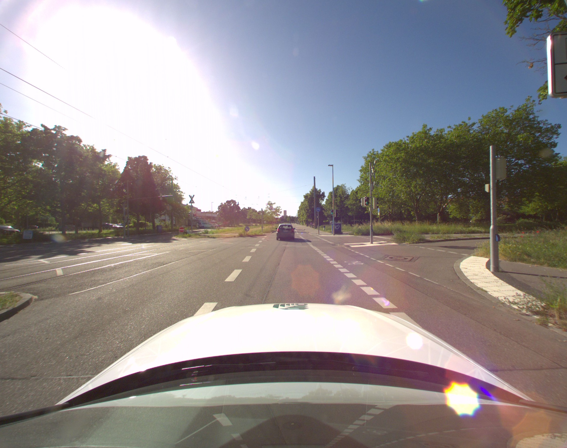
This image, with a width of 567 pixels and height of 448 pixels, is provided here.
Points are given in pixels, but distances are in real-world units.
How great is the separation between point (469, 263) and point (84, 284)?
11.4 meters

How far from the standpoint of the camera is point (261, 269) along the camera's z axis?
714cm

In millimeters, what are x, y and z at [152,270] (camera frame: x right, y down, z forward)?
(-4584, 1593, 7199)

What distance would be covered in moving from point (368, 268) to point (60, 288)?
8475 mm

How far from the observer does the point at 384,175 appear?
1271 inches

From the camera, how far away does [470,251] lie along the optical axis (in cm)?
917

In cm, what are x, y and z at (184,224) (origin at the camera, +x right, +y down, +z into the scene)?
(-2881, 65, 5963)

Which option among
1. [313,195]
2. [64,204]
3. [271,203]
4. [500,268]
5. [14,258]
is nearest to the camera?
[500,268]

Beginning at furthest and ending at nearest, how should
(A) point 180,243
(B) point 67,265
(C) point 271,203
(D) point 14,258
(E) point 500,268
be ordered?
(C) point 271,203 > (A) point 180,243 > (D) point 14,258 > (B) point 67,265 > (E) point 500,268

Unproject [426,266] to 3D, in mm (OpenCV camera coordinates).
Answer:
(4563, 1418, 6979)

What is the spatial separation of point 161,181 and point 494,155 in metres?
52.8

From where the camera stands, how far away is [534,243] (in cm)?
751

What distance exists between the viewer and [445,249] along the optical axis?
33.7 feet

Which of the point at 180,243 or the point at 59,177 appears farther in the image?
the point at 59,177

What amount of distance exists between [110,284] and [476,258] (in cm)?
1172

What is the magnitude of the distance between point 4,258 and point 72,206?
62.9ft

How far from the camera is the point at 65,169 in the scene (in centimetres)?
2335

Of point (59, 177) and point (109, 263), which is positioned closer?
point (109, 263)

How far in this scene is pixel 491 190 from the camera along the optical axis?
590 cm

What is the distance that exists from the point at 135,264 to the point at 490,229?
12022mm

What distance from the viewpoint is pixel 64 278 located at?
641cm

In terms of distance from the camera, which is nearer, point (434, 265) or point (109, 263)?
point (434, 265)

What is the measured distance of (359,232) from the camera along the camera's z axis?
23285mm
